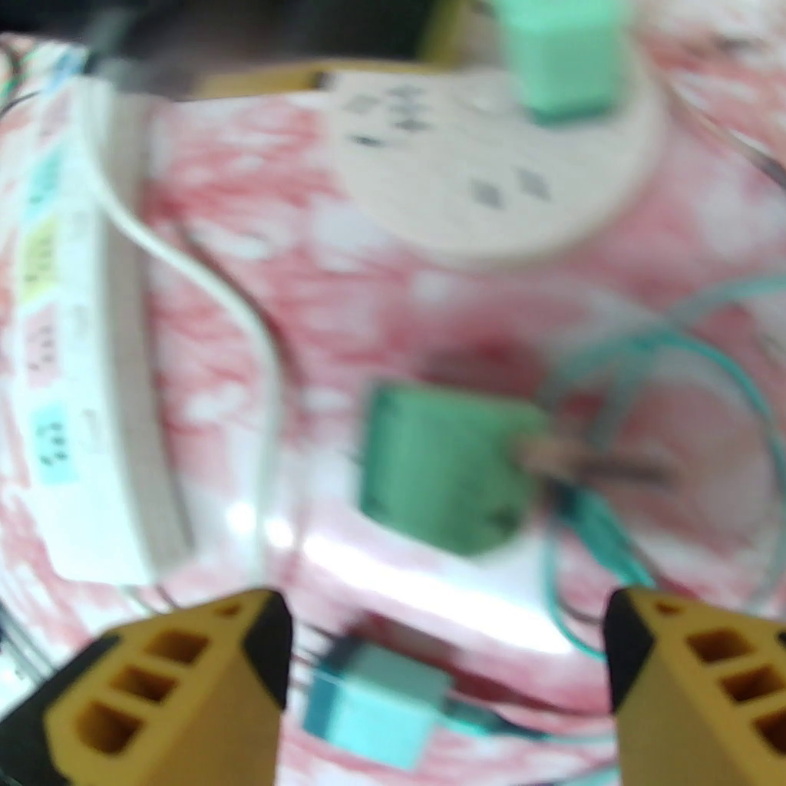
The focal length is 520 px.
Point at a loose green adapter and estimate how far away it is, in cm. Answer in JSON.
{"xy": [447, 470], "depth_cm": 11.5}
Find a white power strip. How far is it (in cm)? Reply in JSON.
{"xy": [71, 345], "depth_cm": 15.9}
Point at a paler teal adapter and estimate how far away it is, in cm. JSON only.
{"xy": [372, 715], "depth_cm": 13.7}
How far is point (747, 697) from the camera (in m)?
0.055
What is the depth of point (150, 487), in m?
0.164
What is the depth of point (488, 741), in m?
0.154
